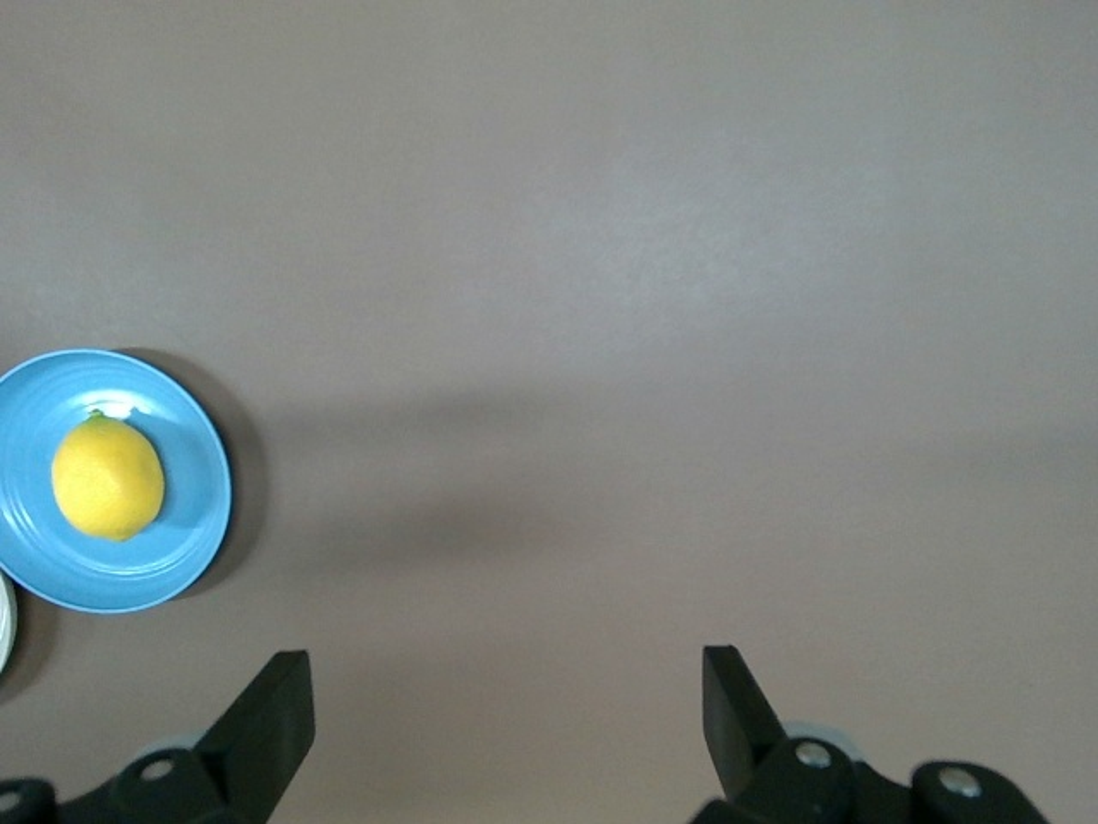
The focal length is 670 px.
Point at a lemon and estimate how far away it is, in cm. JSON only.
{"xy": [108, 479], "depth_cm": 44.5}
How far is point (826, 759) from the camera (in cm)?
10.2
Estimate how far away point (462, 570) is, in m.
0.509
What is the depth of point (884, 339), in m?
0.478
